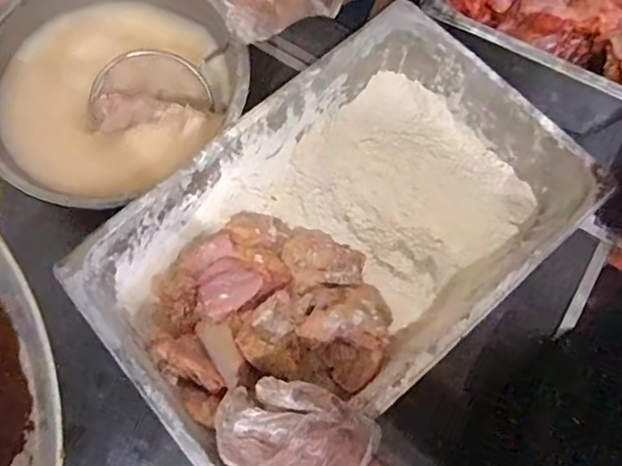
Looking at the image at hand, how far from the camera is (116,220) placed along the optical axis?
22.03 inches

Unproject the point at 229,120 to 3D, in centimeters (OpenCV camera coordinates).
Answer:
(-9.5, -13.0, 61.7)

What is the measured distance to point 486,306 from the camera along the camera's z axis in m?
0.570

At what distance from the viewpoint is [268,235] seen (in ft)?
2.145

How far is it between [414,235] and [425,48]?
23.4 cm

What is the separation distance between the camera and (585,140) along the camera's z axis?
2.534ft

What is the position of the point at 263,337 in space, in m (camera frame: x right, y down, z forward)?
(-0.051, 0.111, 0.575)

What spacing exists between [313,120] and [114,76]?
27.2cm

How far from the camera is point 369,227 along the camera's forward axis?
707mm

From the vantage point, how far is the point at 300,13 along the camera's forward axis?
545mm

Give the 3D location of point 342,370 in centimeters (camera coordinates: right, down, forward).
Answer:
(3.3, 14.9, 59.5)

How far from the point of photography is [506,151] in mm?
698

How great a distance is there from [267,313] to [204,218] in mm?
154

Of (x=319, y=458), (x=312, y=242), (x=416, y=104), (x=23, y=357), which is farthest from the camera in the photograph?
(x=416, y=104)

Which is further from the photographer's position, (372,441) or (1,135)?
(1,135)

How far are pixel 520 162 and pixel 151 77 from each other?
1.591 ft

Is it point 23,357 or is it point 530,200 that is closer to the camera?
point 23,357

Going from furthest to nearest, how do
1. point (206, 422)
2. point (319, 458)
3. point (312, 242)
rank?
point (312, 242), point (206, 422), point (319, 458)

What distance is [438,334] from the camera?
1.894ft

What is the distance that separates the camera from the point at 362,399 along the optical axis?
55.8 centimetres

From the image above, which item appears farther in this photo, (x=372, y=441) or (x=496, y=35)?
(x=496, y=35)

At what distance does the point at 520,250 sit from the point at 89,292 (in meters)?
0.472

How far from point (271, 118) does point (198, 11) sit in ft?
0.667
